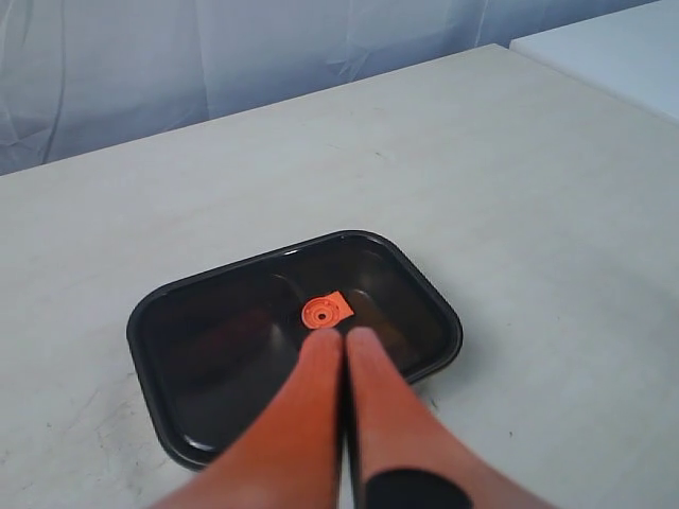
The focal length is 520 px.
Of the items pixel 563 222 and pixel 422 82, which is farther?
pixel 422 82

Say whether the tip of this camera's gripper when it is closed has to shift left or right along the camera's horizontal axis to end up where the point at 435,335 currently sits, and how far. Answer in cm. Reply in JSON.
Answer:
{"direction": "right", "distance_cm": 7.7}

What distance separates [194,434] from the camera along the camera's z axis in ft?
1.09

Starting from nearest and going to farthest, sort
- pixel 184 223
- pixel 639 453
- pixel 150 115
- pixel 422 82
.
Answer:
pixel 639 453
pixel 184 223
pixel 150 115
pixel 422 82

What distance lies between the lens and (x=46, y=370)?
43.0cm

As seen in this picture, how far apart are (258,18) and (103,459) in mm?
656

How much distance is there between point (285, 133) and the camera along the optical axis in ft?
2.56

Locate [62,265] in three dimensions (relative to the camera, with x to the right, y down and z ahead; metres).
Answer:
(-0.276, 0.035, 0.526)

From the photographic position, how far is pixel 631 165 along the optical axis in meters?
0.77

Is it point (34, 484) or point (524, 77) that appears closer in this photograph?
point (34, 484)

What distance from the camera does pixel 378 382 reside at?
91mm

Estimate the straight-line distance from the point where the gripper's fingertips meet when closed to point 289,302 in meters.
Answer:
0.33

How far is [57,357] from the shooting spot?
0.44 meters

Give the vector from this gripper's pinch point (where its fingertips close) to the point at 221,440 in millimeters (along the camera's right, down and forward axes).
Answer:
(-77, 102, 216)

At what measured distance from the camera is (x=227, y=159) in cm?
71.0

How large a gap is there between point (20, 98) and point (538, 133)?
0.74 metres

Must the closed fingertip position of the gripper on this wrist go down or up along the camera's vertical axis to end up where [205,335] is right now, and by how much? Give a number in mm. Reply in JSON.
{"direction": "down", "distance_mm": 49}

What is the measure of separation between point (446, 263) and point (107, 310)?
34.4 centimetres

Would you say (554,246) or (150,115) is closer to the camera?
(554,246)

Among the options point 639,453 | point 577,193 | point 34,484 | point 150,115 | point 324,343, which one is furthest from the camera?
point 150,115

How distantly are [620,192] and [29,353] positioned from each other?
2.335ft

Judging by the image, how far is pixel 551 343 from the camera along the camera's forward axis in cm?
49.3

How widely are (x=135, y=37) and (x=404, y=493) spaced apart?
2.526ft

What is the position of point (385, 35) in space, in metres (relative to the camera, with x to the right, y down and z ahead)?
(0.090, -0.373, 1.002)

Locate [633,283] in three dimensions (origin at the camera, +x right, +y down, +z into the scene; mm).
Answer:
(318, 57, 567)

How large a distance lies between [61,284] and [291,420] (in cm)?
49.9

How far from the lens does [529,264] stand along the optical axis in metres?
0.58
